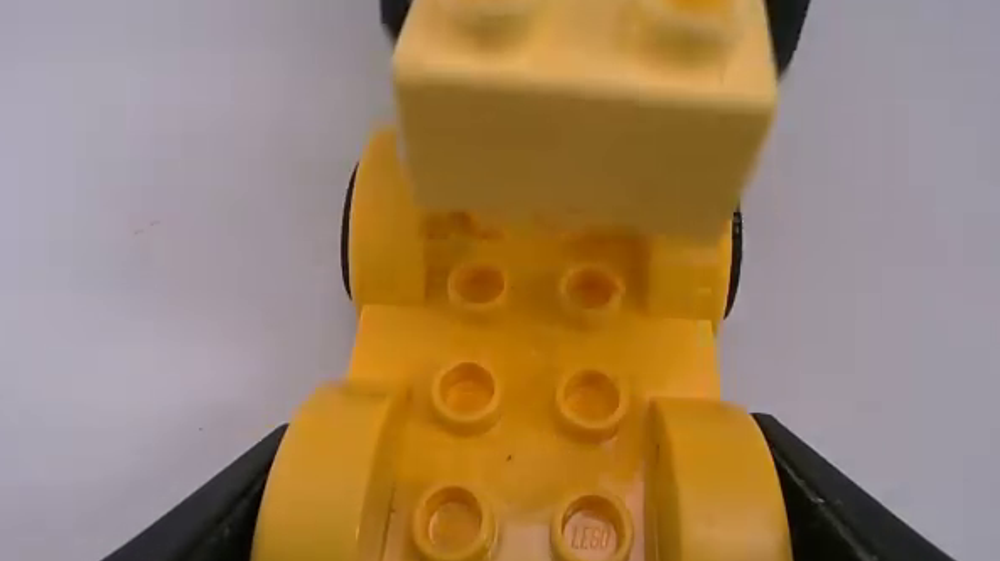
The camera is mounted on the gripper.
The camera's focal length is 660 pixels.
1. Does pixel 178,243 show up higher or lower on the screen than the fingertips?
In the photo, pixel 178,243 appears higher than the fingertips.
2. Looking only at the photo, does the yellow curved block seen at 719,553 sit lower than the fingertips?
Yes.
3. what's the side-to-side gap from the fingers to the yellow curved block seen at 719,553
I'd say 1.9 cm right.
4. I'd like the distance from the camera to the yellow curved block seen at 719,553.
Roughly 6.5 cm.
